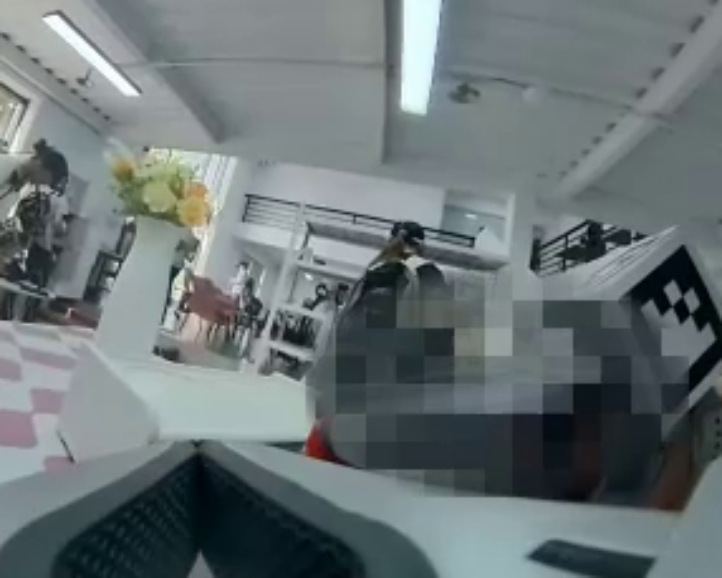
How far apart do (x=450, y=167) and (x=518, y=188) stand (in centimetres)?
73.8

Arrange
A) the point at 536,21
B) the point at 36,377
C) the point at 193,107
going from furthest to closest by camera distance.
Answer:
1. the point at 193,107
2. the point at 536,21
3. the point at 36,377

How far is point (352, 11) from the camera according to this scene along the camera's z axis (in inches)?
89.01

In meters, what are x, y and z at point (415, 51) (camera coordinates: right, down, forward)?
(0.402, -1.363, 2.106)

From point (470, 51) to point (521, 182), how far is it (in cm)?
188.1

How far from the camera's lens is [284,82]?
3.139 m

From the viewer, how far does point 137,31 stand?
7.719ft

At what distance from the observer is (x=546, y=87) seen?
2.757 m

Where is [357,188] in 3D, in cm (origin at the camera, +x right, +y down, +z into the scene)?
(-1.1, -138.0, 529.9)

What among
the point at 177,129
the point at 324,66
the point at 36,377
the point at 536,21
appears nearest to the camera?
the point at 36,377

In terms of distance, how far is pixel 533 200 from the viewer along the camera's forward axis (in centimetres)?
409.6

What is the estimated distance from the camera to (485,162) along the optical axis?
4101mm

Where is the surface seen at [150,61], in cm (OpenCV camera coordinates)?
(-171.2, -202.7, 262.1)

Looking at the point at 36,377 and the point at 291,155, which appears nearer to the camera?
the point at 36,377

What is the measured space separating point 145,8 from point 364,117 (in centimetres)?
223.5

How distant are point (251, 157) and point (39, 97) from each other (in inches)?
110.44

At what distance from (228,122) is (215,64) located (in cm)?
118.9

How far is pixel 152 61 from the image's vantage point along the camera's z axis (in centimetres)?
264.4

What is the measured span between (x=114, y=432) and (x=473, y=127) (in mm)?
3842

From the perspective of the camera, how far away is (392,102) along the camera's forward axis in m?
3.280

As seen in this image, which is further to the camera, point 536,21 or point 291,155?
point 291,155

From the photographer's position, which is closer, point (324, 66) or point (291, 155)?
point (324, 66)

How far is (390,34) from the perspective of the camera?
2467mm
